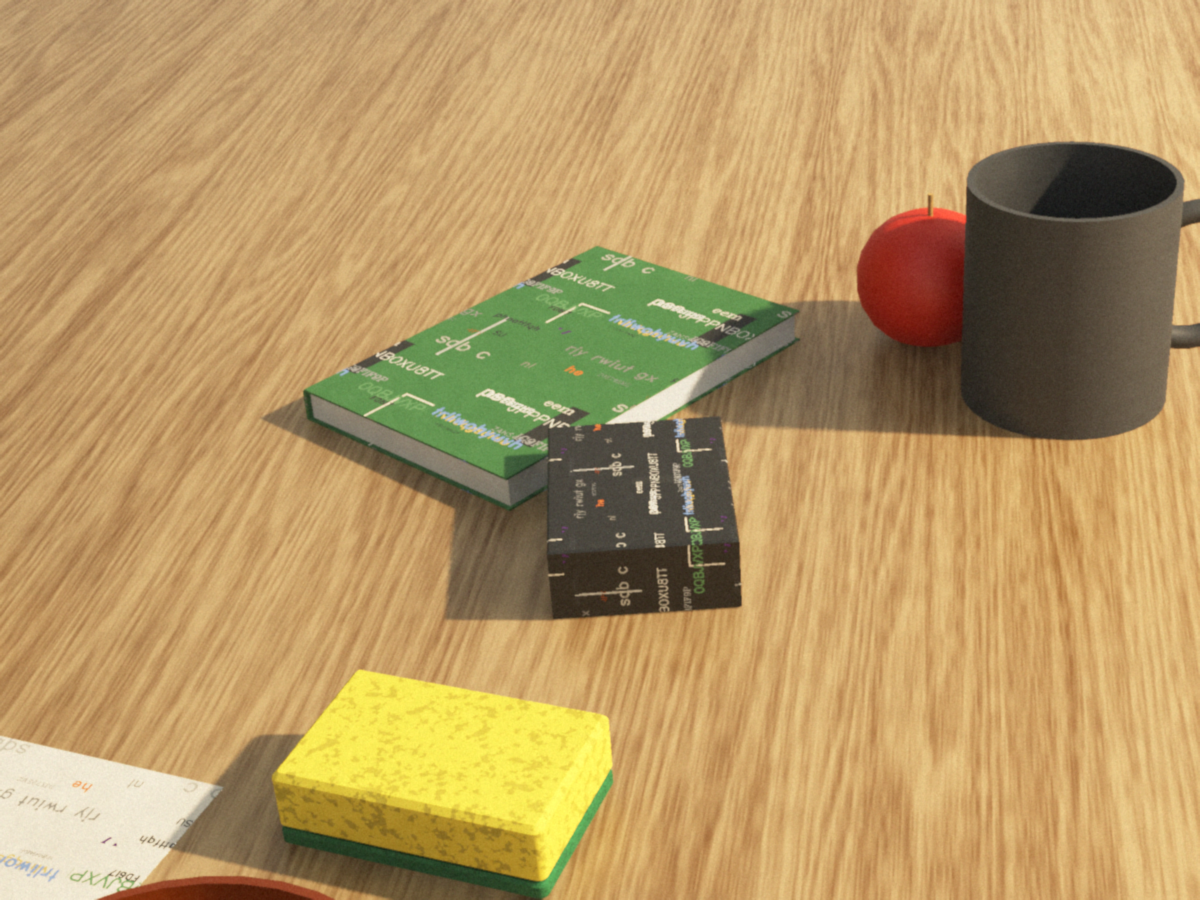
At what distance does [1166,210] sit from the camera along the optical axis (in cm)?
75.4

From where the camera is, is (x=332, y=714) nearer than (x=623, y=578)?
Yes

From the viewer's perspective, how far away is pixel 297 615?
2.359ft

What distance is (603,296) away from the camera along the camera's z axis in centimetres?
90.6

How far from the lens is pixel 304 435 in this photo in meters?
0.84

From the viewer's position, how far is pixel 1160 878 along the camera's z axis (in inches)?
22.40

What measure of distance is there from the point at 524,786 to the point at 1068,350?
1.037 feet

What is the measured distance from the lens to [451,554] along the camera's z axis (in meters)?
0.75

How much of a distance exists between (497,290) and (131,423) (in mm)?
196

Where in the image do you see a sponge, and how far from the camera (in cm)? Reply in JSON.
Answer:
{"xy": [446, 782], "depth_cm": 58.6}

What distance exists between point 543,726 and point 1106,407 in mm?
304

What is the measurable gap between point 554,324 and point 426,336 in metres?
0.06

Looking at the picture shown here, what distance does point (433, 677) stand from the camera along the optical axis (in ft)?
2.23

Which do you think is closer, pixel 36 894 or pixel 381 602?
pixel 36 894

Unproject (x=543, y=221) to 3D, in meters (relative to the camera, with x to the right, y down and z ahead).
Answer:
(-0.030, -0.121, 1.028)

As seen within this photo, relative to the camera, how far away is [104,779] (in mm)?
642

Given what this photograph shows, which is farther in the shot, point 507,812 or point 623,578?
point 623,578

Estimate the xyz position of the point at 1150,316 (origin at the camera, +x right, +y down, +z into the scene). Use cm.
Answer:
(21.9, -5.3, 77.4)
